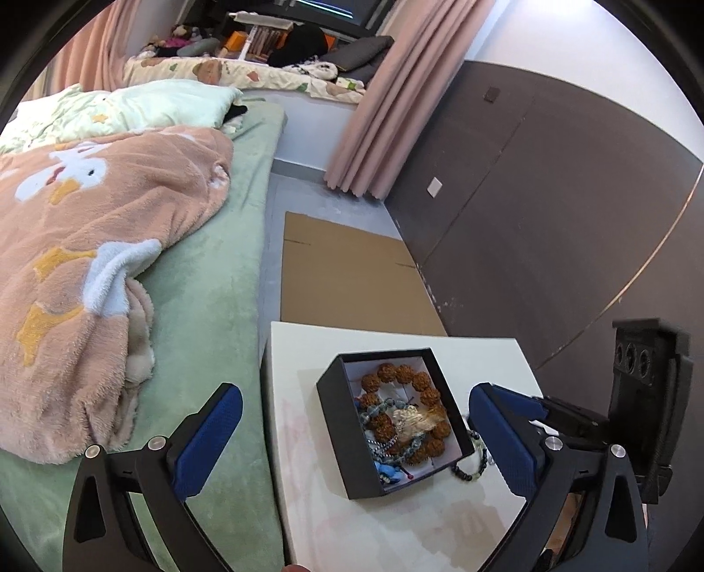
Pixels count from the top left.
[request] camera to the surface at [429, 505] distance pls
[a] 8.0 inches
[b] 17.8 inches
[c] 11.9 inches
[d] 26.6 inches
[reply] a
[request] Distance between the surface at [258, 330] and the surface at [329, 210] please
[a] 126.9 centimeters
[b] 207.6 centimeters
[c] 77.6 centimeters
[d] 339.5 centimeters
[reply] a
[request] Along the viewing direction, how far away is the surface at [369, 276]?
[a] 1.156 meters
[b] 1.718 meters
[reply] a
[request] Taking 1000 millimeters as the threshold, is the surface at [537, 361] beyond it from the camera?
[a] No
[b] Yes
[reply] a
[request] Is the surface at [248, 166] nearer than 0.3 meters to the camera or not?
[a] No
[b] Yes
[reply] a
